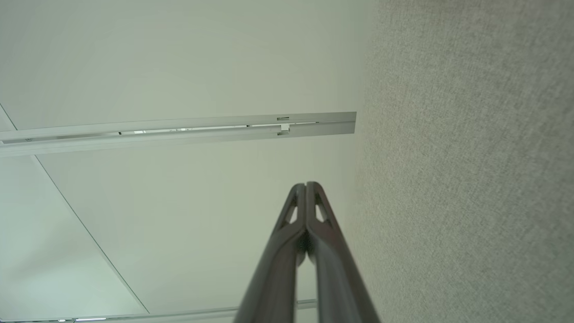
<question>Looking at this photo, what's the depth of point (129,138) (meters)?</question>
<answer>Approximately 0.737 meters</answer>
<question>Compute the depth of point (150,85) in camera coordinates. Measure in meters.</question>
<answer>Approximately 0.685 meters</answer>
<question>So how far away from us is point (460,136) in this picture (meters)?</question>
<answer>Approximately 0.163 meters</answer>
<question>Going by depth from the camera, is point (221,315) the nearer one relative to point (130,269)?</question>
<answer>No</answer>
<question>Which would the camera see as farther away: point (572,6) or point (448,183)?</question>
<answer>Point (448,183)</answer>
<question>Determine the distance from point (572,6) to point (130,269). Measure in meters.</question>
<answer>Approximately 1.342 meters</answer>
